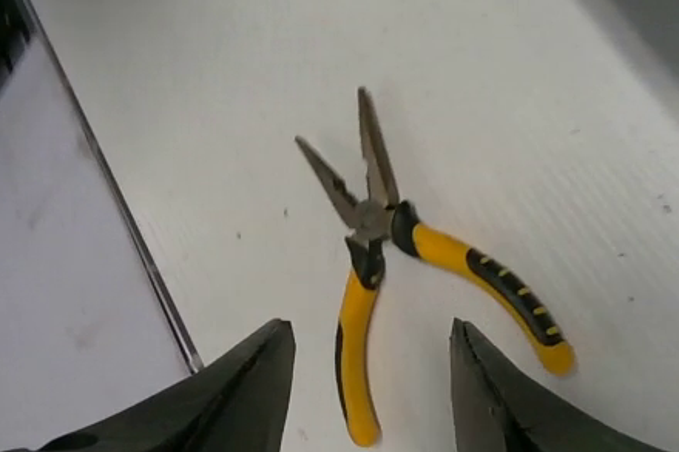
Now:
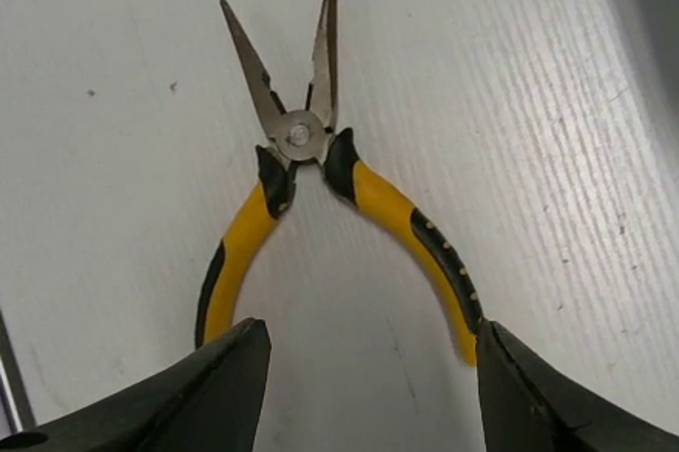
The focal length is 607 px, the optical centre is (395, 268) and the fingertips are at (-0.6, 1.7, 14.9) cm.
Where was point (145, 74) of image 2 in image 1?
[267, 209]
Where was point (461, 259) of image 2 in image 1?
[522, 280]
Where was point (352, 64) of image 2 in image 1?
[398, 149]
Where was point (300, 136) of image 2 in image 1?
[369, 219]
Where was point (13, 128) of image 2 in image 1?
[202, 276]
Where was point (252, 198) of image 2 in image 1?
[350, 280]
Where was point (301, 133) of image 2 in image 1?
[369, 217]
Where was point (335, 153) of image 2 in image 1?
[398, 224]
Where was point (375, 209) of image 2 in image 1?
[439, 259]
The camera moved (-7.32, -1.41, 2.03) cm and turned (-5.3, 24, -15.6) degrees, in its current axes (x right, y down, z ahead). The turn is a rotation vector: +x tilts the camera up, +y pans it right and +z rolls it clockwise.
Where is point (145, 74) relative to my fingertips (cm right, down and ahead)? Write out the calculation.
Match in image 1: (267, 209)
Lens distortion: small
Corrected for the turn = (267, 209) rotated by (5.3, -24, 15.6) degrees = (-10, 54)
Disparity in x = -10 - 145 = -155 px
Pixels from centre = -10 - 395 = -405 px
Depth = (focal length * move right - pixels from centre * move ahead) / disparity = (607 * (-7.32) - (-405) * 2.03) / (-155) = (-4443.24 - (-822.15)) / (-155) = -3621.09 / (-155) = 23.4 cm
Right of the camera = (x - centre x) * depth / focal length = (145 - 395) * 23.4 / 607 = -9.6 cm
Down from the camera = (y - centre y) * depth / focal length = (74 - 268) * 23.4 / 607 = -7.5 cm
From the fingertips = (right, down, depth) - fingertips = (-9.6, -7.5, 23.4) - (-0.6, 1.7, 14.9) = (-9.0, -9.2, 8.5) cm
Between the fingers? no
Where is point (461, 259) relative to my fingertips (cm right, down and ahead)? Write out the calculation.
Match in image 1: (522, 280)
Lens distortion: small
Corrected for the turn = (522, 280) rotated by (5.3, -24, 15.6) degrees = (267, 222)
Disparity in x = 267 - 461 = -194 px
Pixels from centre = 267 - 395 = -128 px
Depth = (focal length * move right - pixels from centre * move ahead) / disparity = (607 * (-7.32) - (-128) * 2.03) / (-194) = (-4443.24 - (-259.84)) / (-194) = -4183.4 / (-194) = 21.6 cm
Right of the camera = (x - centre x) * depth / focal length = (461 - 395) * 21.6 / 607 = 2.3 cm
Down from the camera = (y - centre y) * depth / focal length = (259 - 268) * 21.6 / 607 = -0.3 cm
From the fingertips = (right, down, depth) - fingertips = (2.3, -0.3, 21.6) - (-0.6, 1.7, 14.9) = (2.9, -2.0, 6.7) cm
Between the fingers? no
